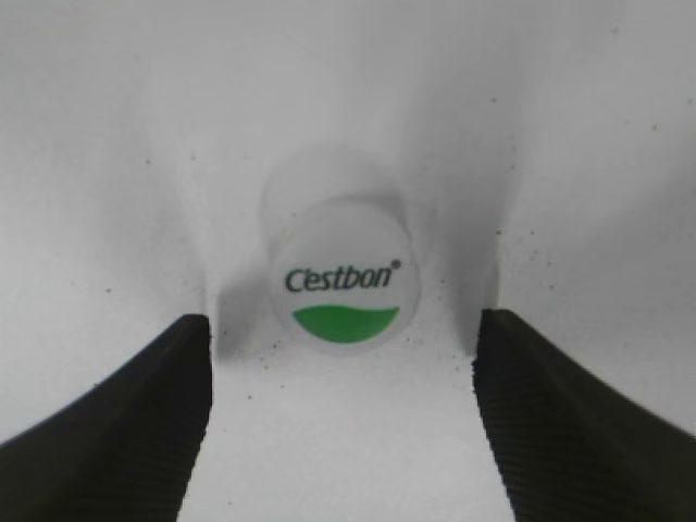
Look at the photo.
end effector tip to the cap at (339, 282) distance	2.9 cm
